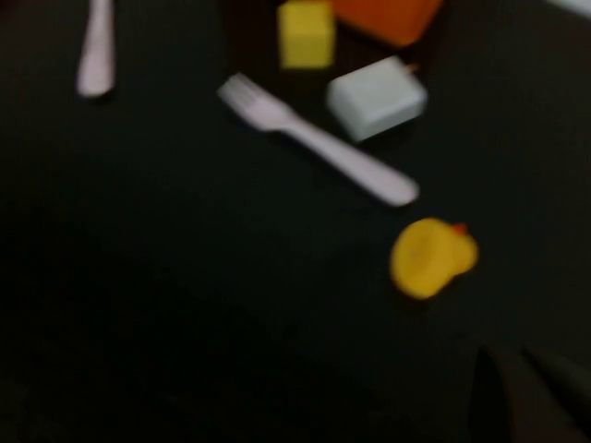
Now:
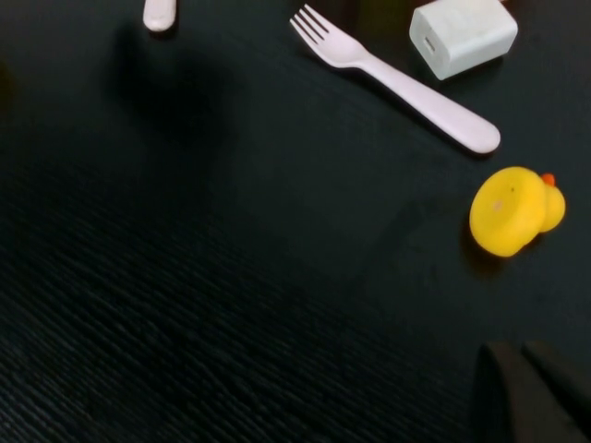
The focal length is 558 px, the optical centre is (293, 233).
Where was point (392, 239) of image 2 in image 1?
[324, 288]
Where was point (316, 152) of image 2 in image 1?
[250, 209]
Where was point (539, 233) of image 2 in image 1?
[455, 275]
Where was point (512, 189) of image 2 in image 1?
[428, 238]
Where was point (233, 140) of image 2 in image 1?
[170, 200]
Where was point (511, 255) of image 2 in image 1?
[429, 297]
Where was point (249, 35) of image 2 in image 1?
[183, 101]
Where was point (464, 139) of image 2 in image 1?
[385, 195]
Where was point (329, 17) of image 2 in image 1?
[257, 85]
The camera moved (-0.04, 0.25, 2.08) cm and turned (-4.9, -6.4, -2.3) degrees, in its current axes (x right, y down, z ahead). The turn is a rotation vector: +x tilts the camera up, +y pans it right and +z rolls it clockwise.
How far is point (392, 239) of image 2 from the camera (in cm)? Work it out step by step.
Match in image 1: (324, 288)
Lens distortion: small
Corrected for the turn = (324, 288) rotated by (4.9, 6.4, 2.3) degrees = (386, 243)
Parallax in x = 386 - 392 = -6 px, too small to triangulate
Depth by eye ≈ 33.0 cm
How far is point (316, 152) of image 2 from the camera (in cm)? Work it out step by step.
Match in image 1: (250, 209)
Lens distortion: small
Corrected for the turn = (250, 209) rotated by (4.9, 6.4, 2.3) degrees = (314, 161)
Parallax in y = 161 - 152 = 9 px, too small to triangulate
Depth by eye ≈ 35.4 cm
